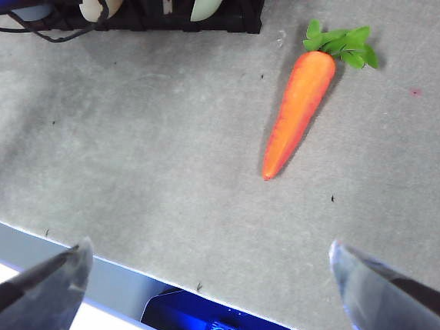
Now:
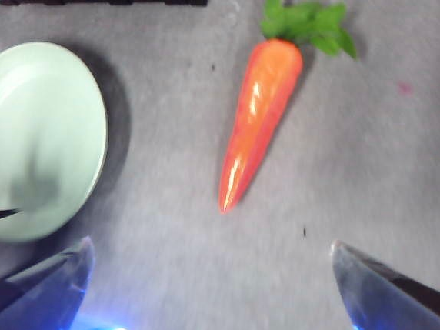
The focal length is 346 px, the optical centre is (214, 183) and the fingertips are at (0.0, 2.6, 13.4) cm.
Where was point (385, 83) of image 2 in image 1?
[400, 88]
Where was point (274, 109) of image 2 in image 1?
[312, 101]
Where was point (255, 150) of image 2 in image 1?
[295, 132]
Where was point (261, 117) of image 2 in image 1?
[302, 106]
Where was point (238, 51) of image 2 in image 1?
[282, 65]
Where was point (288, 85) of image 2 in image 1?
[323, 84]
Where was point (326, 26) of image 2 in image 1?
[354, 44]
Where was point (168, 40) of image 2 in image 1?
[227, 57]
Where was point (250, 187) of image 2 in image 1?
[288, 163]
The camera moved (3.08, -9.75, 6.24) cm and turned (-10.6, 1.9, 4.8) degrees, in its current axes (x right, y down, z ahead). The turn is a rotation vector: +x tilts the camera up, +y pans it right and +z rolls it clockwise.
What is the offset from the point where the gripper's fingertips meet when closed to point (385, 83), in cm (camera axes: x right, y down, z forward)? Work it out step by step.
In image 1: (400, 88)
Lens distortion: small
With the camera's turn undone = (400, 88) rotated by (10.6, -1.9, -4.8) degrees = (387, 1)
Shift in y = 1 - 83 = -82 px
Pixels from centre = 1 - 183 = -182 px
Depth = (focal length × move down - pixels from centre × move ahead) / shift = (346 × (-9.75) - (-182) × 6.24) / (-82) = (-3373.5 - (-1135.68)) / (-82) = -2237.82 / (-82) = 27.3 cm
Right of the camera ≈ 13.3 cm
Down from the camera ≈ -7.8 cm
Offset = (right, down, depth) - fingertips = (13.3, -7.8, 27.3) - (0.0, 2.6, 13.4) = (13.3, -10.4, 13.9) cm
Would the fingertips close on that exact spot? no
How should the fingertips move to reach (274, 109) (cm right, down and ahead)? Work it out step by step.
In image 1: (312, 101)
Lens distortion: small
With the camera's turn undone = (312, 101) rotated by (10.6, -1.9, -4.8) degrees = (295, 22)
Shift in y = 22 - 109 = -87 px
Pixels from centre = 22 - 183 = -161 px
Depth = (focal length × move down - pixels from centre × move ahead) / shift = (346 × (-9.75) - (-161) × 6.24) / (-87) = (-3373.5 - (-1004.64)) / (-87) = -2368.86 / (-87) = 27.2 cm
Right of the camera = (x - centre x) × depth / focal length = (274 - 214) × 27.2 / 346 = 4.7 cm
Down from the camera = (y - centre y) × depth / focal length = (109 - 183) × 27.2 / 346 = -5.8 cm
Offset = (right, down, depth) - fingertips = (4.7, -5.8, 27.2) - (0.0, 2.6, 13.4) = (4.7, -8.4, 13.8) cm
Would the fingertips close on that exact spot? no
